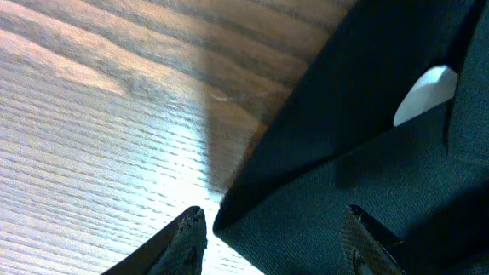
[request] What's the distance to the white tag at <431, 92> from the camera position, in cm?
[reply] 10.6
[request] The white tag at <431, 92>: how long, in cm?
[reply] 2.3
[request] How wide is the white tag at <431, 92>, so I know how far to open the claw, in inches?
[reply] 0.5
